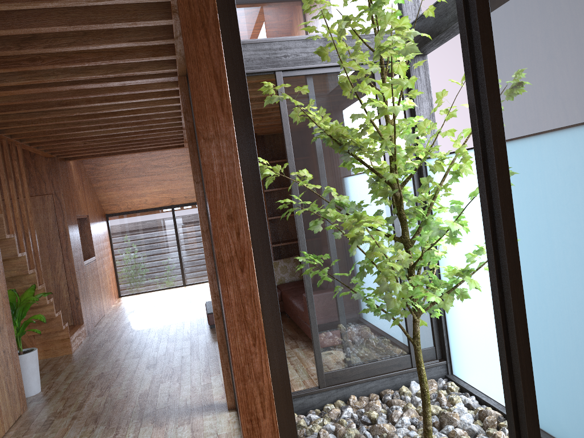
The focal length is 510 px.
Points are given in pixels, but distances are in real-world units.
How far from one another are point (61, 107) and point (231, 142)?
2939 millimetres

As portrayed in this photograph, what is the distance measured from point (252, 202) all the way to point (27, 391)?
396 cm

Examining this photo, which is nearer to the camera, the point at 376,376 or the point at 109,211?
the point at 376,376

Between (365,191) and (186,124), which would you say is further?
(365,191)

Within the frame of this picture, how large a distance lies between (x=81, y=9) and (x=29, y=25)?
0.76 ft

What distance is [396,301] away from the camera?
8.00 ft

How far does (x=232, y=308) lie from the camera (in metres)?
1.39

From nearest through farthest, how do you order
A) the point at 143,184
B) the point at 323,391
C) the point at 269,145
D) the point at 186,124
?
the point at 186,124, the point at 323,391, the point at 269,145, the point at 143,184

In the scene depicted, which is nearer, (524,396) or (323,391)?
(524,396)

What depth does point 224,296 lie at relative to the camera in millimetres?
1385

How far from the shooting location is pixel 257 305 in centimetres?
141

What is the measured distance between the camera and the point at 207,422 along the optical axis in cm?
333

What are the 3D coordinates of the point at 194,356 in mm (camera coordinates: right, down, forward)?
(-1024, 1302, 4883)

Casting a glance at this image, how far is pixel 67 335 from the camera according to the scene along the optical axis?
565 centimetres

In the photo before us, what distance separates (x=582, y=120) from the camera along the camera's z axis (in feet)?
5.43

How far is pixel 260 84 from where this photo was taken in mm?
4066

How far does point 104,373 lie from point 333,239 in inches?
106

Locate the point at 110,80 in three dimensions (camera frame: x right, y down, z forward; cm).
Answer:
(-123, -92, 328)

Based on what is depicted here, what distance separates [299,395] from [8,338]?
2.31m

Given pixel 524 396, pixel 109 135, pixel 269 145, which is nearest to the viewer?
pixel 524 396

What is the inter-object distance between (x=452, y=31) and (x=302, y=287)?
11.7ft

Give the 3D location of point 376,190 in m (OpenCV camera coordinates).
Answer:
(0.45, -0.19, 2.97)

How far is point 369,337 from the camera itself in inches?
146
